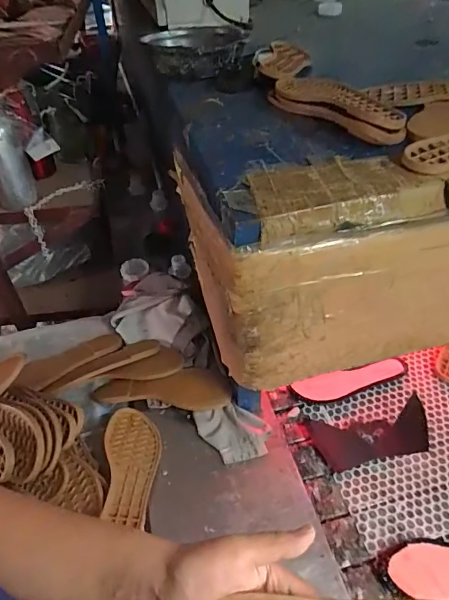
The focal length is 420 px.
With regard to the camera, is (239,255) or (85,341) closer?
(239,255)

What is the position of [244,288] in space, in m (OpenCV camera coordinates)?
(0.025, -0.014, 0.530)

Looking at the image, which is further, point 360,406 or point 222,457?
point 360,406

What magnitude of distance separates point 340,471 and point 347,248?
38.9cm

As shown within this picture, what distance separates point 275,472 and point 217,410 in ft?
0.454

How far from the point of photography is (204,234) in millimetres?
556

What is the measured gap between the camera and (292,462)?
2.198ft

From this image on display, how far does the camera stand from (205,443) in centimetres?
69.8

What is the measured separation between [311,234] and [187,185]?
24.8 cm

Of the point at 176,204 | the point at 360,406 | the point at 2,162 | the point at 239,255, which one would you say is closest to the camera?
the point at 239,255

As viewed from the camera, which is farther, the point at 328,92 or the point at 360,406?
the point at 360,406

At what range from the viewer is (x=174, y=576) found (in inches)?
10.83

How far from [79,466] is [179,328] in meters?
0.305

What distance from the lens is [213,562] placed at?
0.274m

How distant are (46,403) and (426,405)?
2.176 ft

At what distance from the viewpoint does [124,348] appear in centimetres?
82.7

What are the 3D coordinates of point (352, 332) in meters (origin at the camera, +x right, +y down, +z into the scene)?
(0.190, 0.048, 0.625)

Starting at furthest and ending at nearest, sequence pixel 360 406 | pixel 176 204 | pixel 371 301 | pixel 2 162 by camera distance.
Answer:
pixel 176 204 → pixel 2 162 → pixel 360 406 → pixel 371 301

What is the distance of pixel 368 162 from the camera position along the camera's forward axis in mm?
551

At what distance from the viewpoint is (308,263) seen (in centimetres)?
51.9

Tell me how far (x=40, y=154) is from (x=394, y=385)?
0.831 m

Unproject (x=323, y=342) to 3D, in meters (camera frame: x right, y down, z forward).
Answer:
(0.145, 0.062, 0.617)

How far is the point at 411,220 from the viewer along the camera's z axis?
0.511m
